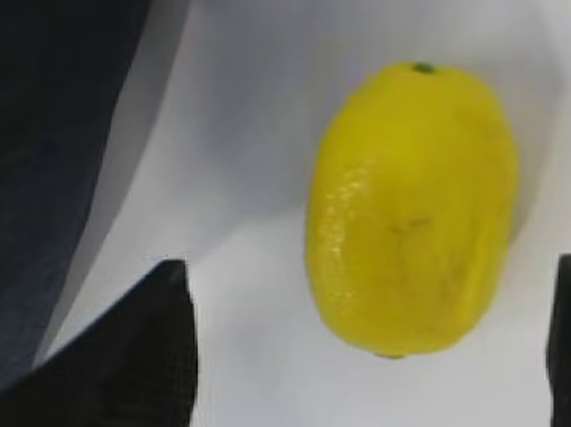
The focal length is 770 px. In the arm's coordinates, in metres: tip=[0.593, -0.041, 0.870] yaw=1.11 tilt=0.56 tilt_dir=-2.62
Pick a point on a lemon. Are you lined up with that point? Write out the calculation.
Lemon: at (410, 212)
Where the gripper would land: (485, 230)
Offset right in the picture ≈ -0.013 m
Offset up in the picture ≈ 0.005 m
Picture right, in the arm's axes = (cos(yaw), sin(yaw)) = (cos(1.11), sin(1.11)) = (0.445, 0.896)
Picture up, in the arm's axes = (-sin(yaw), cos(yaw)) = (-0.896, 0.445)
Move = offset right × picture right + offset up × picture up = -0.013 × (0.445, 0.896) + 0.005 × (-0.896, 0.445) = (-0.010, -0.009) m
New position = tip + move = (0.593, -0.041) + (-0.010, -0.009) = (0.583, -0.050) m
Length of the move = √((-0.010)² + (-0.009)²) = 0.013 m
Lined up (within 0.02 m)? 0.013 < 0.02, so yes
